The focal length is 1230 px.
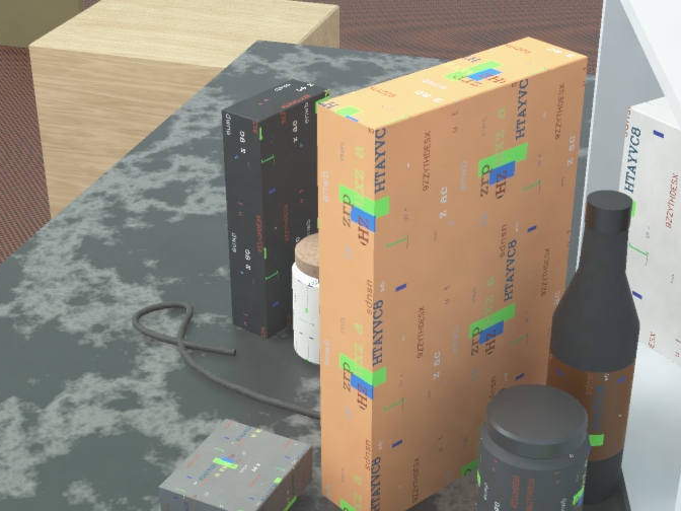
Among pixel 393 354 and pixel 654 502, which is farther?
pixel 654 502

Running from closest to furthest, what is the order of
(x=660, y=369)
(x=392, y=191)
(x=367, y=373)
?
1. (x=392, y=191)
2. (x=367, y=373)
3. (x=660, y=369)

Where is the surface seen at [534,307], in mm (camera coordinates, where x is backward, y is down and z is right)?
(-899, 38, 142)

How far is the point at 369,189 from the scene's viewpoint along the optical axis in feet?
2.435

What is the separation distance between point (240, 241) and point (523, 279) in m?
0.283

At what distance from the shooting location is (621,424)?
86.8 centimetres

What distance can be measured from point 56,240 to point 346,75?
555mm

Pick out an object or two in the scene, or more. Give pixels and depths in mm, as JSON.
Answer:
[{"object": "bottle", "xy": [599, 339], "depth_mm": 824}, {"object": "box", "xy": [439, 261], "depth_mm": 805}]

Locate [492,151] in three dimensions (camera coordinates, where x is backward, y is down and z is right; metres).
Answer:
(-0.799, -0.067, 0.098)

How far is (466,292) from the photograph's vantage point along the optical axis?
2.747ft

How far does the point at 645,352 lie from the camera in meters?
1.044

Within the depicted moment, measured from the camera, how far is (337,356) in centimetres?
82.8

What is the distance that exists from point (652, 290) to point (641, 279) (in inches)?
0.52

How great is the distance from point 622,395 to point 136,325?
1.478 ft

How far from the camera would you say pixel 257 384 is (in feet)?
3.366

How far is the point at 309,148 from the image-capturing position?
3.446 feet

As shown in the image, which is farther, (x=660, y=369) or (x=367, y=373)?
(x=660, y=369)

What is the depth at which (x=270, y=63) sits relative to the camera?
5.587ft
